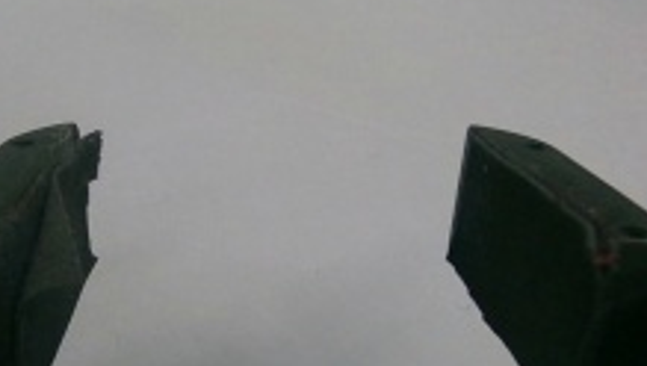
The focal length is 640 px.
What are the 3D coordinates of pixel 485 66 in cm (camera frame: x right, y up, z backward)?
(5.8, 4.2, -24.6)

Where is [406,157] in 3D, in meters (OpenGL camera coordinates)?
(0.024, 0.007, -0.201)

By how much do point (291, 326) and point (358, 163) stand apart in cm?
6.2

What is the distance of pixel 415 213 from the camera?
0.606ft

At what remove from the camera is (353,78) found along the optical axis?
0.223 meters

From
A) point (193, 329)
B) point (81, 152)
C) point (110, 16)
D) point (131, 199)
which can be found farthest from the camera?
point (110, 16)

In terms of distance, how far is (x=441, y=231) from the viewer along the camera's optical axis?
183mm

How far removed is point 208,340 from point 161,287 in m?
0.018

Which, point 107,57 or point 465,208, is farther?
point 107,57

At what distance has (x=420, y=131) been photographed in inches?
8.32

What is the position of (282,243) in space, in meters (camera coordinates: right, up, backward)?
(-0.011, -0.016, -0.166)

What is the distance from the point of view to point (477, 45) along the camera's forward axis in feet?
0.835

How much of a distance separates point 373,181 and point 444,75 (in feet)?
0.215

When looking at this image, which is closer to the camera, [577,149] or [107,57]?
[107,57]

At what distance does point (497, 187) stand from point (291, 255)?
74 millimetres

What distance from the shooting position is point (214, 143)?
0.186 m

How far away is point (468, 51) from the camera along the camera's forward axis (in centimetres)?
25.1

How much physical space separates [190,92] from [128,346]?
90 millimetres

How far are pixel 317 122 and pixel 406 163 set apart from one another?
0.030m

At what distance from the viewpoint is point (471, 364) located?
15.5cm

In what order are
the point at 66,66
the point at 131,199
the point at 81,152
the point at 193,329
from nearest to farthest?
the point at 81,152 → the point at 193,329 → the point at 131,199 → the point at 66,66

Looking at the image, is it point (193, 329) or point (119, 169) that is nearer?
point (193, 329)

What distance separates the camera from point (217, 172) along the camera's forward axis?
7.01 inches
